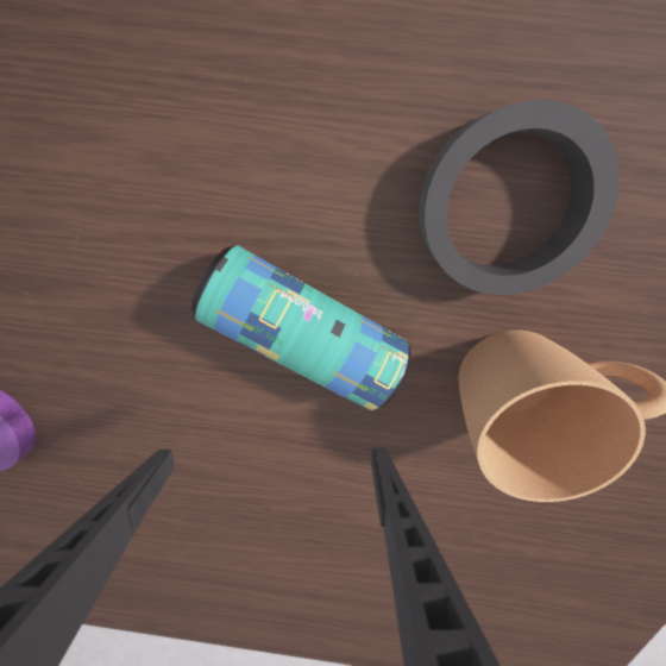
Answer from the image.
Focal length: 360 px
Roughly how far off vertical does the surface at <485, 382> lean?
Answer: 4°
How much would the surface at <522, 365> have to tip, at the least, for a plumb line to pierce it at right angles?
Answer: 87°
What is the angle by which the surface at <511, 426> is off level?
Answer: 82°
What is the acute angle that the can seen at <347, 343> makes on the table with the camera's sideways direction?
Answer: 30°
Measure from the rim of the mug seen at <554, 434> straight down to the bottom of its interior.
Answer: 7.4 cm
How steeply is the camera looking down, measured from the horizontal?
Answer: 64°
